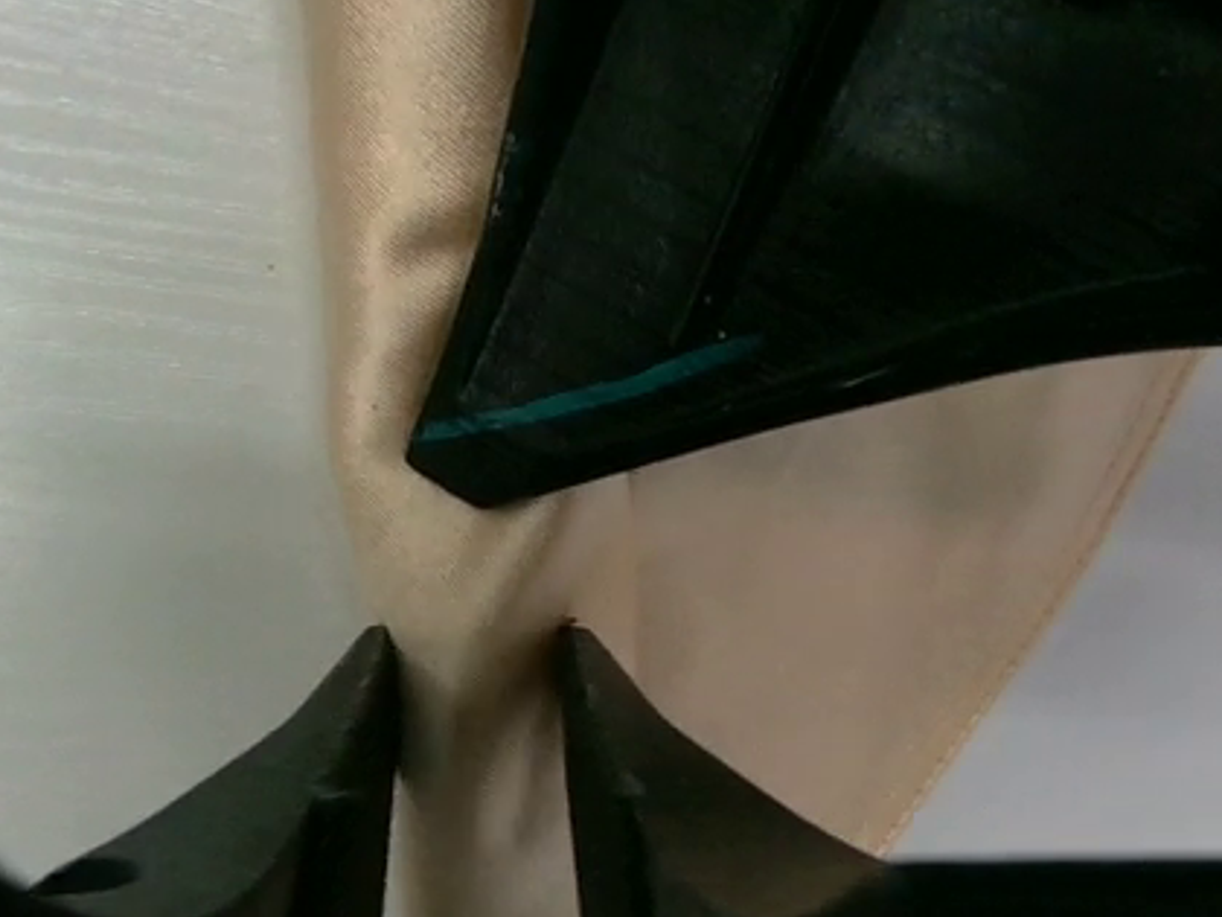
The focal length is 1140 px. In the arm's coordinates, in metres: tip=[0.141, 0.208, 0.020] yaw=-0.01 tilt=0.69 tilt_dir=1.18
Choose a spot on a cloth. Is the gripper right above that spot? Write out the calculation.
Cloth: pixel (827, 589)
Spot straight below the gripper: (474, 647)
Gap right in the picture ~ 0.062 m
Gap up in the picture ~ -0.003 m
Picture right, in the arm's axes = (cos(yaw), sin(yaw)) = (cos(-0.01), sin(-0.01)) = (1.000, -0.010)
Picture up, in the arm's axes = (-sin(yaw), cos(yaw)) = (0.010, 1.000)
Move = gap right * picture right + gap up * picture up = 0.062 * (1.000, -0.010) + (-0.003) * (0.010, 1.000) = (0.062, -0.004) m
Target = tip + move = (0.141, 0.208) + (0.062, -0.004) = (0.203, 0.204) m
Length of the move = sqrt(0.062**2 + (-0.004)**2) = 0.062 m
Lined up (within 0.02 m)? 0.062 >= 0.02, so no
